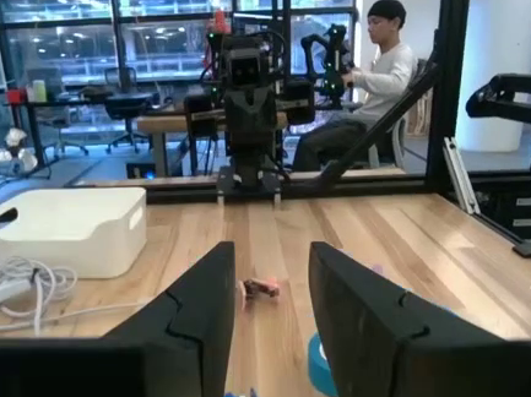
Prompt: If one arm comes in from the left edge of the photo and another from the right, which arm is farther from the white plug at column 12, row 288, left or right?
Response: right

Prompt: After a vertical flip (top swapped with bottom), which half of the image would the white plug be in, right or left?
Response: left

